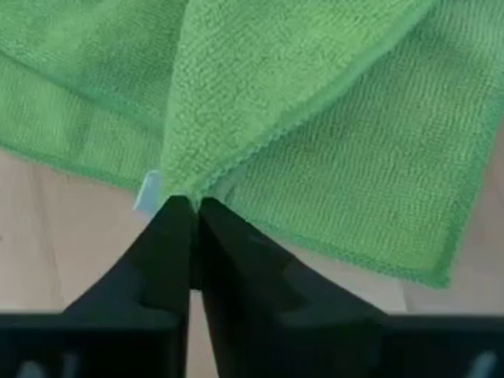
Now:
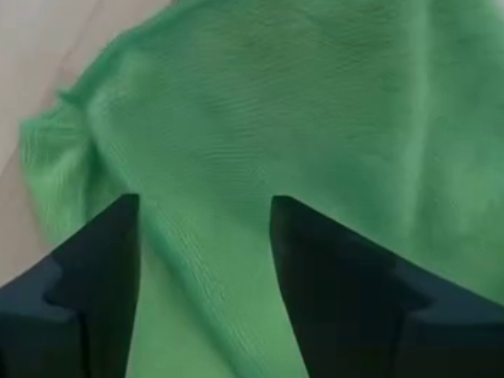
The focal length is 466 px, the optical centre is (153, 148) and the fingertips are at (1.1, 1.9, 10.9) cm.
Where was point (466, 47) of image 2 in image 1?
out of view
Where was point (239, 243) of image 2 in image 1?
out of view
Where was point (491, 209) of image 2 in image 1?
out of view
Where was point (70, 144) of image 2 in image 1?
out of view
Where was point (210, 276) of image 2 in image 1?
[10, 32]
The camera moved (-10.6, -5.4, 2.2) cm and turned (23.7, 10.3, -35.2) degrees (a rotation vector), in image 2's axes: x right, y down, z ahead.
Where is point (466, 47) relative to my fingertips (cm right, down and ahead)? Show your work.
Same point in image 1: out of view, so can't triangulate
Depth by eye ≈ 18.1 cm
Right of the camera ≈ 12.3 cm
Down from the camera ≈ -4.0 cm
From the fingertips = (right, down, depth) − fingertips = (12.3, -4.0, 18.1) − (1.1, 1.9, 10.9) = (11.2, -5.9, 7.2) cm
If I closed now, would that point be between the fingertips? no
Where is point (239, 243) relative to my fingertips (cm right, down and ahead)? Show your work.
Same point in image 1: out of view, so can't triangulate
Depth by eye ≈ 18.6 cm
Right of the camera = (x − centre x) × depth ÷ focal length = (239 − 153) × 18.6 ÷ 466 = 3.4 cm
Down from the camera = (y − centre y) × depth ÷ focal length = (243 − 148) × 18.6 ÷ 466 = 3.8 cm
From the fingertips = (right, down, depth) − fingertips = (3.4, 3.8, 18.6) − (1.1, 1.9, 10.9) = (2.3, 1.9, 7.7) cm
If I closed now, would that point be between the fingertips? no
